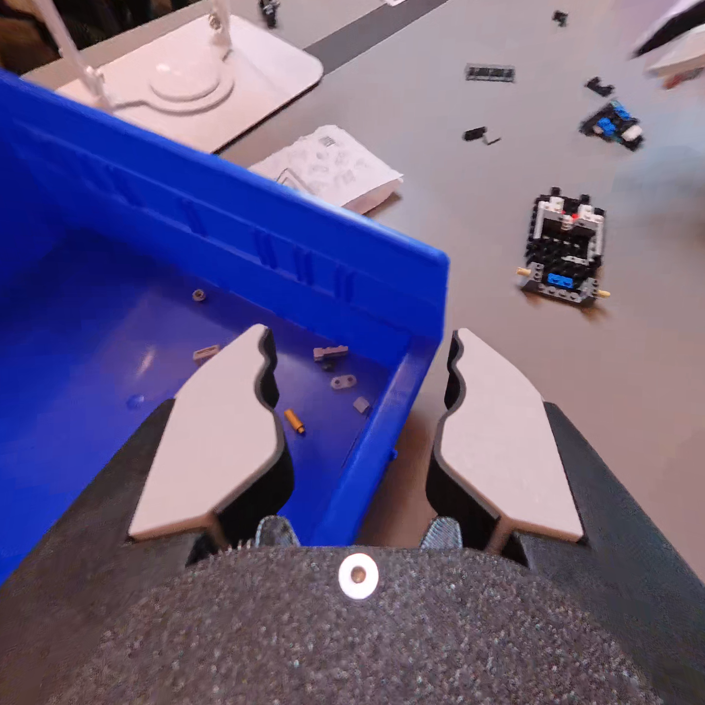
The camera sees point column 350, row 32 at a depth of 357 mm.
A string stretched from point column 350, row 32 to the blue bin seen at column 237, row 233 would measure 348 mm.
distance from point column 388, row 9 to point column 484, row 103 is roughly 187 mm
